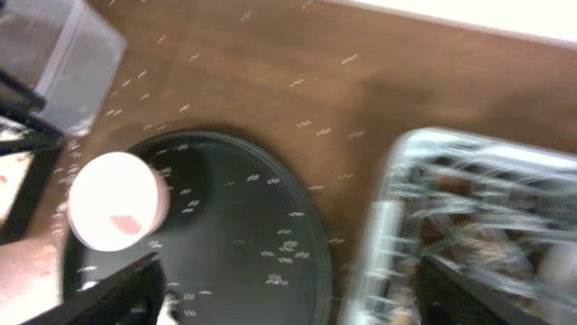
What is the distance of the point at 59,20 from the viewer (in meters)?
0.48

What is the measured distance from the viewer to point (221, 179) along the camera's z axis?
0.39 metres

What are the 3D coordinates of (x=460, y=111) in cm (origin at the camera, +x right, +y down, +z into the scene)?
(20.9, -6.1, 34.8)

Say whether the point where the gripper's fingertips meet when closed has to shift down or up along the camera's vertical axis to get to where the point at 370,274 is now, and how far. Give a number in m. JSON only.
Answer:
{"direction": "down", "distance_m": 0.062}

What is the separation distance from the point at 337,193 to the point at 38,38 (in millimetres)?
571

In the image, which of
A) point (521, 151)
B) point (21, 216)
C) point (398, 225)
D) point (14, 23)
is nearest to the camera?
point (521, 151)

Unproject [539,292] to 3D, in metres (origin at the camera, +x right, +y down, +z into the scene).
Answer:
(0.240, 0.123, 0.275)

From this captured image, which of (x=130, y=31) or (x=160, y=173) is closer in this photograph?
(x=160, y=173)

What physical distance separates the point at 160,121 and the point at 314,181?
0.792 feet

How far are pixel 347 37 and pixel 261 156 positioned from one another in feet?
0.65

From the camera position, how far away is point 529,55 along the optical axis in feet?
1.13

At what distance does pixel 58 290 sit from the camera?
40.3cm

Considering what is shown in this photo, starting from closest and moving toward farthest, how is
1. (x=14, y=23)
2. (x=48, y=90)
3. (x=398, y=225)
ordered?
(x=398, y=225), (x=48, y=90), (x=14, y=23)

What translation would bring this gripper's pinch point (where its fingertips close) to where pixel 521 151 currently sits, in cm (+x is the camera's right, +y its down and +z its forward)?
(19.2, -4.4, 14.1)

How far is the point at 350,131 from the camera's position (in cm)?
36.9

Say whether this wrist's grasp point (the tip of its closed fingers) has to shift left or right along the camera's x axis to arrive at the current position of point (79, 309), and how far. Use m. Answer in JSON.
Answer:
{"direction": "left", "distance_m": 0.042}

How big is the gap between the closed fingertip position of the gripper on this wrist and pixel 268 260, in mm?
275

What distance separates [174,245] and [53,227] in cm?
20.3

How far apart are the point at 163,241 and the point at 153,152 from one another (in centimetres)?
12.4

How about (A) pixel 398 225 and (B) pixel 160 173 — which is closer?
(A) pixel 398 225

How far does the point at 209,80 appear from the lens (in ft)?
1.38

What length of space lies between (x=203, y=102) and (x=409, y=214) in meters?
0.31

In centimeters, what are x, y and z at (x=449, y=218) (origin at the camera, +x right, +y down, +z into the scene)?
(18.1, 6.3, 32.3)

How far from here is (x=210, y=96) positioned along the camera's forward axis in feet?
1.37

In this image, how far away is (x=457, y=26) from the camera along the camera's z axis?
368mm

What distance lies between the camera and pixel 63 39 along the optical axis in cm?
35.7
